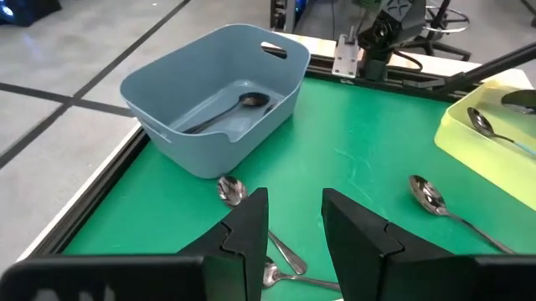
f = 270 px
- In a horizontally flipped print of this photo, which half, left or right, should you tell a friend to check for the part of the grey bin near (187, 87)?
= right
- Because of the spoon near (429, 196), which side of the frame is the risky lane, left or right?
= right
